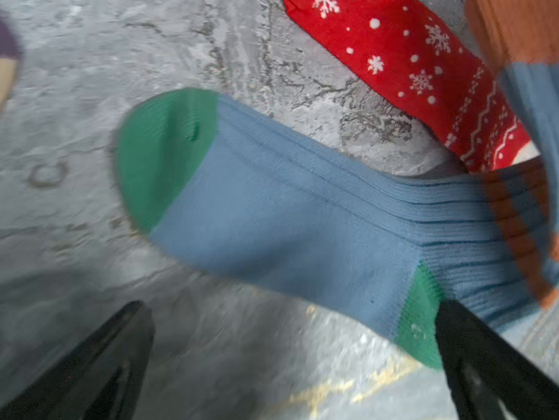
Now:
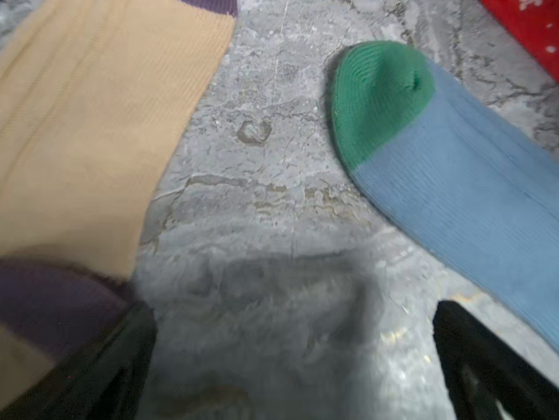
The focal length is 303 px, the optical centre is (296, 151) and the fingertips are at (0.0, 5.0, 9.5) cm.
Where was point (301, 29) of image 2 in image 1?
[100, 61]
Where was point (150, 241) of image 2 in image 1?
out of view
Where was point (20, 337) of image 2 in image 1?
out of view
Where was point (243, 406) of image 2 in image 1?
out of view
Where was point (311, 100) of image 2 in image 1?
[115, 131]
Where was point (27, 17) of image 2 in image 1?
out of view
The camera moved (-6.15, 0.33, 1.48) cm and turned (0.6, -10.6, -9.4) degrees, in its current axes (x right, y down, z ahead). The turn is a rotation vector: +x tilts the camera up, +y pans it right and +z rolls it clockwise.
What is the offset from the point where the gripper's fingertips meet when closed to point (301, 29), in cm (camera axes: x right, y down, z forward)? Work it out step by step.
In image 1: (100, 61)
Lens distortion: small
With the camera's turn undone = (100, 61) rotated by (-0.6, 10.6, 9.4) degrees = (187, 49)
Shift in x = 187 − 301 = -114 px
Pixels from centre = 187 − 296 = -109 px
Depth = (focal length × move right − pixels from centre × move ahead) / shift = (303 × (-6.15) − (-109) × 1.48) / (-114) = (-1863.45 − (-161.32)) / (-114) = -1702.13 / (-114) = 14.9 cm
Right of the camera ≈ 0.3 cm
Down from the camera ≈ -5.6 cm
From the fingertips = (right, down, depth) − fingertips = (0.3, -5.6, 14.9) − (0.0, 5.0, 9.5) = (0.3, -10.6, 5.4) cm
Is that point where the fingertips would close? no
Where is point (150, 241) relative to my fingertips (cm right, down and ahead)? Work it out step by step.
In image 1: out of view, so can't triangulate
Depth by eye ≈ 11.2 cm
Right of the camera ≈ -5.4 cm
Down from the camera ≈ 3.1 cm
From the fingertips = (right, down, depth) − fingertips = (-5.4, 3.1, 11.2) − (0.0, 5.0, 9.5) = (-5.4, -1.9, 1.7) cm
Is that point where the fingertips would close? no
